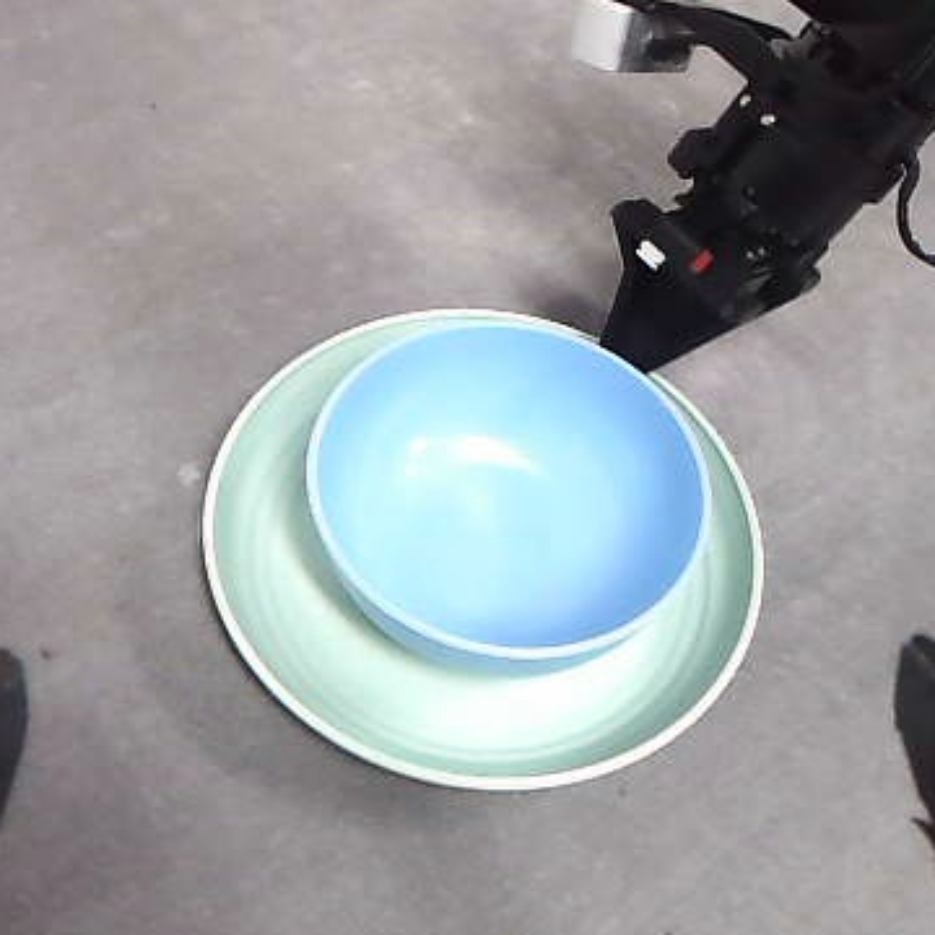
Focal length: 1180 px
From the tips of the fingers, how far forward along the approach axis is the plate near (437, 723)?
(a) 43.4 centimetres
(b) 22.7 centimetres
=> b
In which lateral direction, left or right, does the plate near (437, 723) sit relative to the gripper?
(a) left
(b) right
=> a
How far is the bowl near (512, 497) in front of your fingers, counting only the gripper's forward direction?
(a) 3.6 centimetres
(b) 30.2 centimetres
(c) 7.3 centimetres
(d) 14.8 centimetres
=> b
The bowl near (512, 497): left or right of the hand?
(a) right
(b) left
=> a
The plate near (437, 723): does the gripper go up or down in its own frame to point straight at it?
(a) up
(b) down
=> b
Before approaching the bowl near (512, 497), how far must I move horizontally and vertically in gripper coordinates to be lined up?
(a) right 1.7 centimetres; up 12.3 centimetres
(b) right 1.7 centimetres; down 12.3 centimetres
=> b
